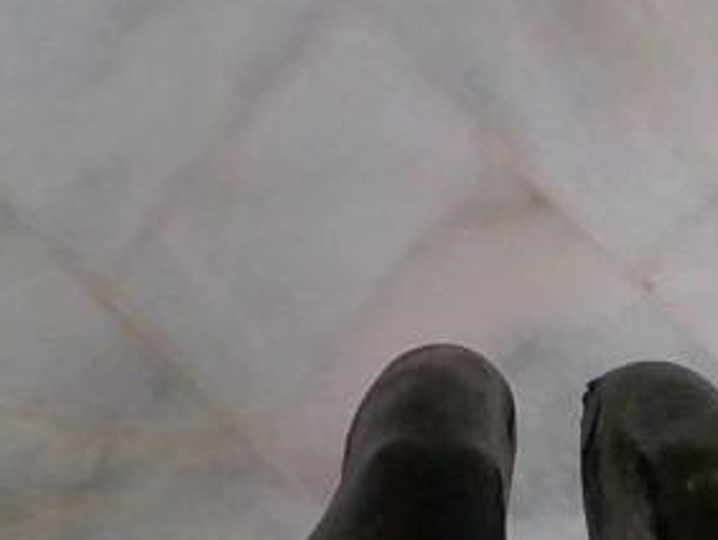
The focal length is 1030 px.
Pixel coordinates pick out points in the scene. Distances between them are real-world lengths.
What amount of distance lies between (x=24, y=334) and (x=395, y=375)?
62.5 cm

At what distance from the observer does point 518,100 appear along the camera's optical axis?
0.68 metres

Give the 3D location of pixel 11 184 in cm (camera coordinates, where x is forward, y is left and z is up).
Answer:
(69.0, 22.2, 5.3)

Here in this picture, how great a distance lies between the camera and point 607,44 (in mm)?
686

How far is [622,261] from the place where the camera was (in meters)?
0.66

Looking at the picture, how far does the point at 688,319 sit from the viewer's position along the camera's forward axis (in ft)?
2.15

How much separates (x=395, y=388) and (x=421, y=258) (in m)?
0.58

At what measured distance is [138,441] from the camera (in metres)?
0.66

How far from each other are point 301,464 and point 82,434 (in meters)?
0.14

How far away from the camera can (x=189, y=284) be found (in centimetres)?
67.4

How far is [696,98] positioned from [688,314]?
0.15 m

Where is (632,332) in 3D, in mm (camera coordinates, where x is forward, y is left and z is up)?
(656, -179, -41)

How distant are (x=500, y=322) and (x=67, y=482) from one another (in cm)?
29.3

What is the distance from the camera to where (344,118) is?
0.69 m

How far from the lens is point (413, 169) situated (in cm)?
67.7

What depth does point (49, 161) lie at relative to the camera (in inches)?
27.19

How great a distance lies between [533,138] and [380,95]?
0.343 feet

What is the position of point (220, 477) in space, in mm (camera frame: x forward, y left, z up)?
(655, 87, -133)
